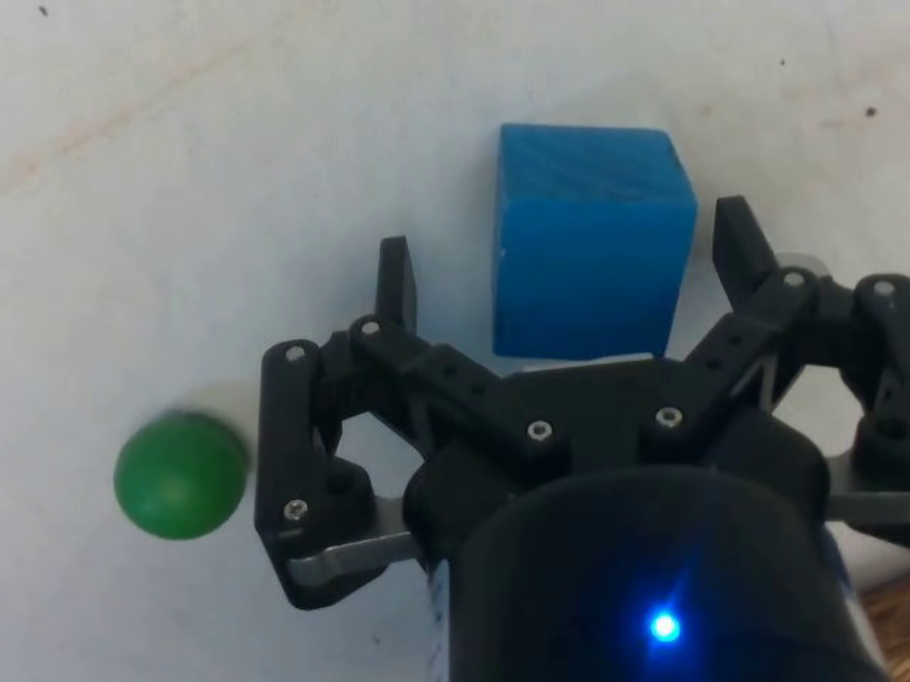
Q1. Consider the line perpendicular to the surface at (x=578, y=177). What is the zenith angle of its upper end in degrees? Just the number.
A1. 90

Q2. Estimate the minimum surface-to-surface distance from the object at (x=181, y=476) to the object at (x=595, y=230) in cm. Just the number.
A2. 11.6

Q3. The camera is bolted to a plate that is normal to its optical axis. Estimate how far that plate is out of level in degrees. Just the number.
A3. 34

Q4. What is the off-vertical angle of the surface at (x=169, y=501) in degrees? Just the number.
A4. 70

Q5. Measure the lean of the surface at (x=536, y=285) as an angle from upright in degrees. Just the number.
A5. 88

